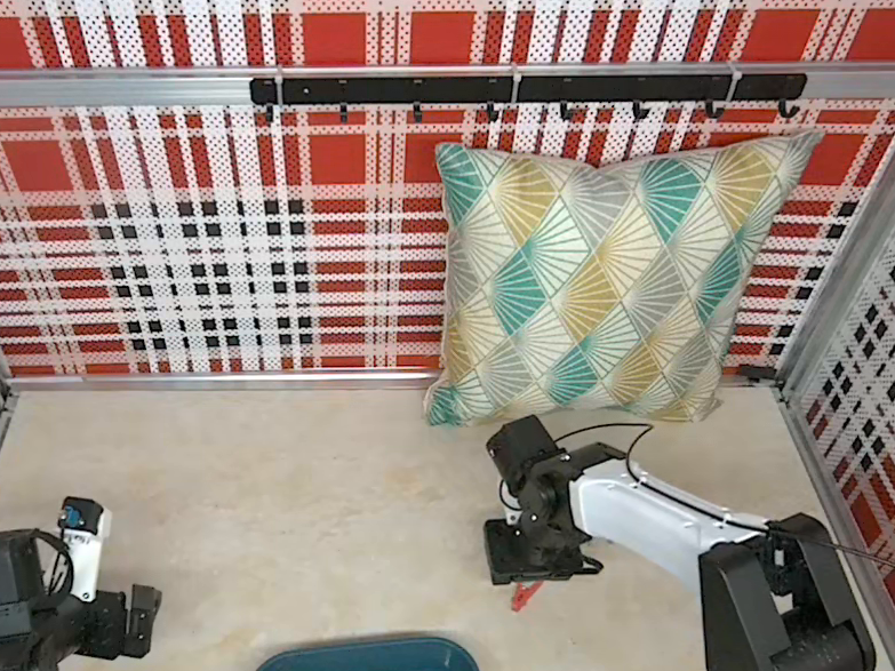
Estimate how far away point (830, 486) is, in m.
1.18
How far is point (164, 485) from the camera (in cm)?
112.1
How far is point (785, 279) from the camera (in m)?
1.16
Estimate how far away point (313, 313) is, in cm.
122.2
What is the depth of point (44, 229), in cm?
108.9
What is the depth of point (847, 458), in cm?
115.2
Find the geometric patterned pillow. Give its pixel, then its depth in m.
(610, 287), 0.956 m
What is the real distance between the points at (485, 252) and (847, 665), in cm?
57.9
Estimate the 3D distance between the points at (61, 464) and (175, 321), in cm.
26.1
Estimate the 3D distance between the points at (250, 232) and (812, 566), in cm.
79.5
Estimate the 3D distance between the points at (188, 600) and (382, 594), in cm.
23.6
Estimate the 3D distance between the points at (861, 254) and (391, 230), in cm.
60.4
